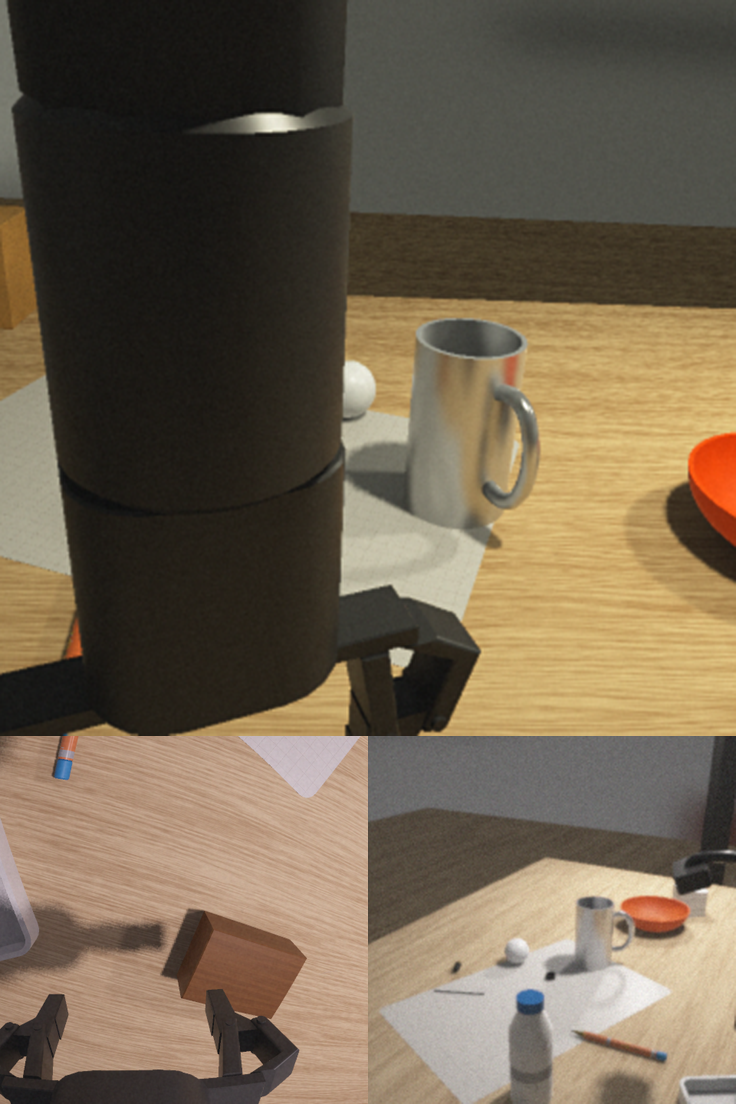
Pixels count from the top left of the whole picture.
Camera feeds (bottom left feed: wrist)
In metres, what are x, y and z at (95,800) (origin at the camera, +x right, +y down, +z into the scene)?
(-0.057, -0.080, 0.199)

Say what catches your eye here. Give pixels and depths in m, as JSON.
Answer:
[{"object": "block", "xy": [239, 965], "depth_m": 0.220}]

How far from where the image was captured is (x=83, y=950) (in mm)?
239

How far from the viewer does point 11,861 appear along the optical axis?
7.90 inches

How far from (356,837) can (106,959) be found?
22.0 centimetres

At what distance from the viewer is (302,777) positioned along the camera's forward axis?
20.9 centimetres

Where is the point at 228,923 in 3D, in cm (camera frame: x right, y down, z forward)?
(3.1, 0.2, 23.0)

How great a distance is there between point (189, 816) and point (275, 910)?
9.7cm

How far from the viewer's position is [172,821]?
0.212 metres

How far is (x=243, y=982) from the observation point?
22.6cm

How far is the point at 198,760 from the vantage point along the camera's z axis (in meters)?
0.198

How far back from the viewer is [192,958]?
0.229 m

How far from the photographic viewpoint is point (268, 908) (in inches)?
9.61
